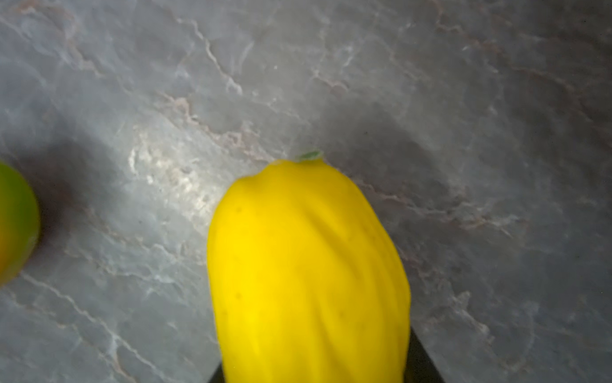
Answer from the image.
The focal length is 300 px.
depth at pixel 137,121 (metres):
0.116
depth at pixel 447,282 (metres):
0.114
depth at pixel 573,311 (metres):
0.111
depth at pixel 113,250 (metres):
0.126
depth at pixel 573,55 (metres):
0.095
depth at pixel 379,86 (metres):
0.104
